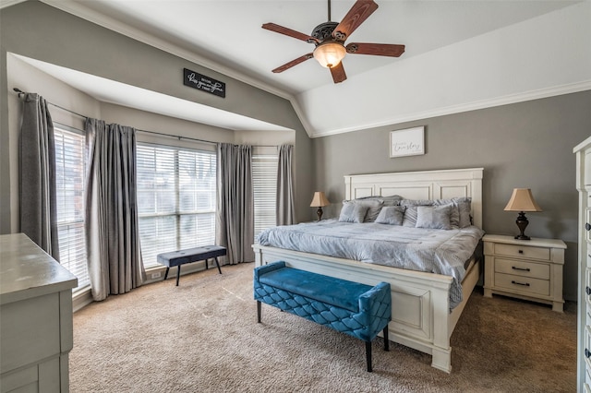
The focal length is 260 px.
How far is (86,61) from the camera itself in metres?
2.50

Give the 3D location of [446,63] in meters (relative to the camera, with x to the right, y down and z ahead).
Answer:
(1.92, -1.70, 3.28)

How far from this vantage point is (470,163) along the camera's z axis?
3.65m

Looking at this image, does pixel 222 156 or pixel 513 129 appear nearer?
pixel 513 129

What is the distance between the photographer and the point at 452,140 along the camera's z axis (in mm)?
3787

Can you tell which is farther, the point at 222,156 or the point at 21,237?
the point at 222,156

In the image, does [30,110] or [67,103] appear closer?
[30,110]

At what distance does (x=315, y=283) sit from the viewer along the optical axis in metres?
2.22

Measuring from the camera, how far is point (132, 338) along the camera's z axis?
234 centimetres

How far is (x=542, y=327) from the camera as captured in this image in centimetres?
241

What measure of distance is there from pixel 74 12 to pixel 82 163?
1570mm

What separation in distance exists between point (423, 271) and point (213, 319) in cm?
206

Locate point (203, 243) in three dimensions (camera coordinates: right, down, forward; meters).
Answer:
(-1.60, 0.81, 4.50)

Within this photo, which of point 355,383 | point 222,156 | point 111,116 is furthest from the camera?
point 222,156

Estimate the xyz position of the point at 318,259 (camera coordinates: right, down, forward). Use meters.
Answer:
(0.23, 0.64, 2.60)

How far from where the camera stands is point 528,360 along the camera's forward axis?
196 centimetres

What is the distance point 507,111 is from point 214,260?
4877 millimetres

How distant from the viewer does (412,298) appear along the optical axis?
2.01 m

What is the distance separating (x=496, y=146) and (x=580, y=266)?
2663 mm

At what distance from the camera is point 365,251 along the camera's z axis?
90.4 inches

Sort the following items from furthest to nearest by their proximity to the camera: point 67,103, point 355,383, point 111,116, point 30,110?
1. point 111,116
2. point 67,103
3. point 30,110
4. point 355,383

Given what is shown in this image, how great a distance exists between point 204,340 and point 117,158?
8.29ft

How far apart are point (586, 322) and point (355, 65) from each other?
3.44m
